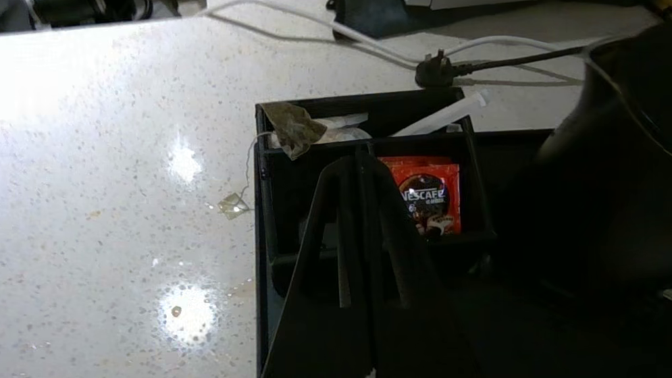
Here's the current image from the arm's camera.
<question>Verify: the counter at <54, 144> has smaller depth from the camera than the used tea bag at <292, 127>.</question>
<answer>no</answer>
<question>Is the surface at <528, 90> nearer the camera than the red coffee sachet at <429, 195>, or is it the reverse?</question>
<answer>the red coffee sachet at <429, 195></answer>
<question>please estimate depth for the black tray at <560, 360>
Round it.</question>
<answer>31 cm</answer>
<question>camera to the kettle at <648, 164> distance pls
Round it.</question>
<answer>20 cm</answer>
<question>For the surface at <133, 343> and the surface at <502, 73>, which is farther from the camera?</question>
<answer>the surface at <502, 73></answer>
